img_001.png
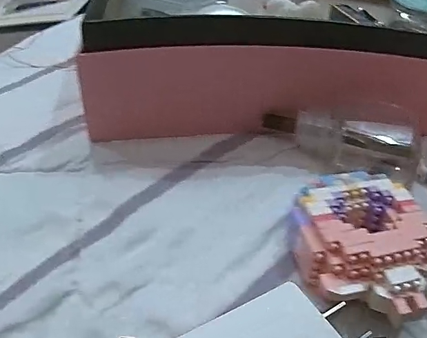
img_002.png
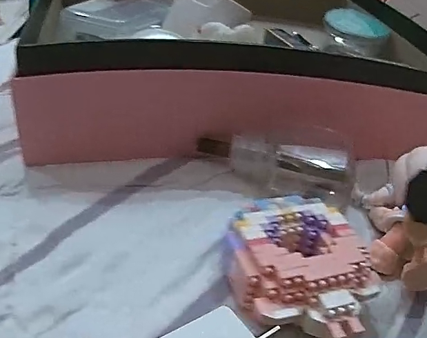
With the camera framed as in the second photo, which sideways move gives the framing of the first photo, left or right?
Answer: left
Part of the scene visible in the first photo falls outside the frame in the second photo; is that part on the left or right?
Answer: left
